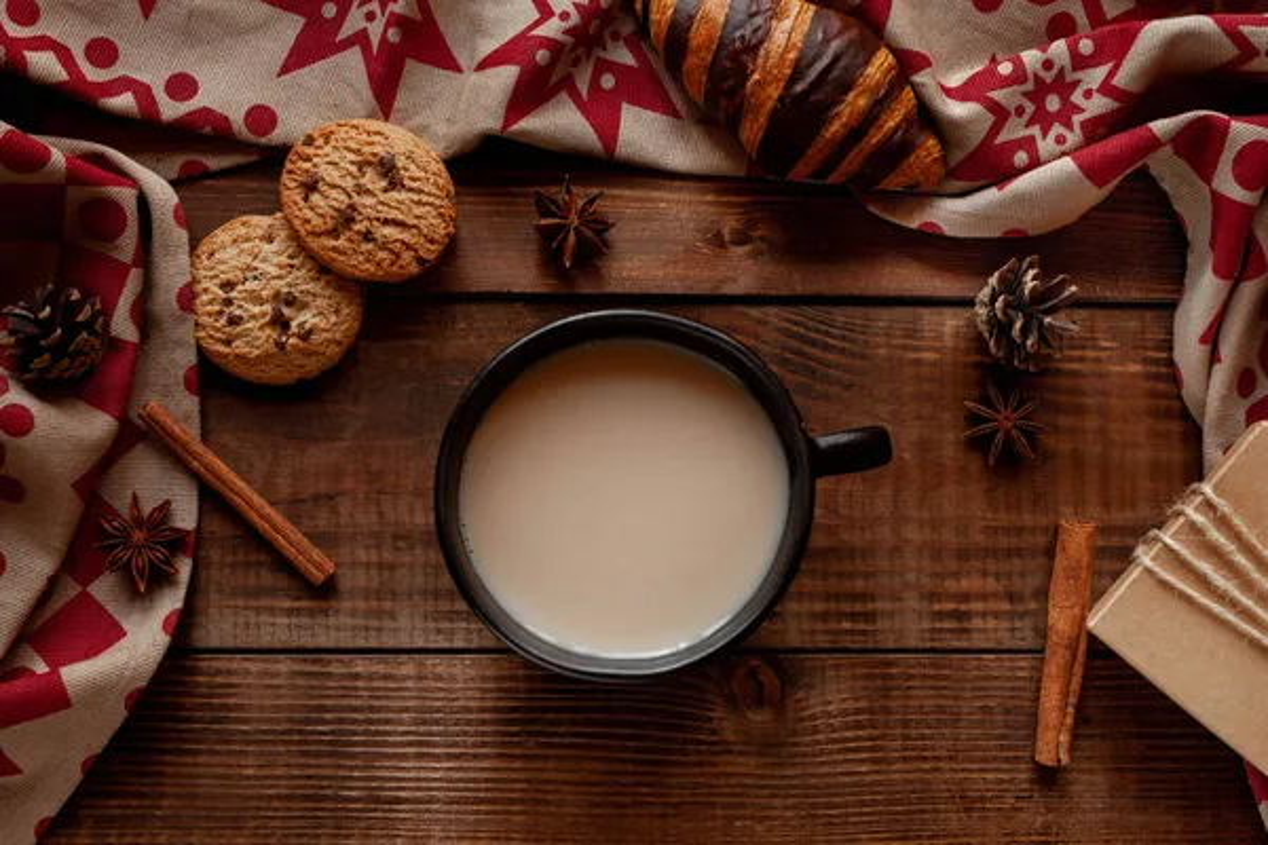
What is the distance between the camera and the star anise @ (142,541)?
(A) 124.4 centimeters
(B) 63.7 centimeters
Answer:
(B) 63.7 centimeters
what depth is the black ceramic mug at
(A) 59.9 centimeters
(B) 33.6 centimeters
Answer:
(A) 59.9 centimeters
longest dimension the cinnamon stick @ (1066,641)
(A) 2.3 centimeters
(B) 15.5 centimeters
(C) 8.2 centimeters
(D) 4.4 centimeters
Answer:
(C) 8.2 centimeters
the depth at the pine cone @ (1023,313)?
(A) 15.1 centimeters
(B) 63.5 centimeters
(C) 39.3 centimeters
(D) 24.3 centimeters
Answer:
(B) 63.5 centimeters
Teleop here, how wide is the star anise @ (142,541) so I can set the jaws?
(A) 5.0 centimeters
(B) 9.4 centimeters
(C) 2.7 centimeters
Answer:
(C) 2.7 centimeters
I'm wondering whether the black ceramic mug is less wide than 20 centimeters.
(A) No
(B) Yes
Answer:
(B) Yes
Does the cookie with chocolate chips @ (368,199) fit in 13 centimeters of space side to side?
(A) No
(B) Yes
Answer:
(B) Yes
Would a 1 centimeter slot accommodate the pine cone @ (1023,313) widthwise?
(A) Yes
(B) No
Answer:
(B) No
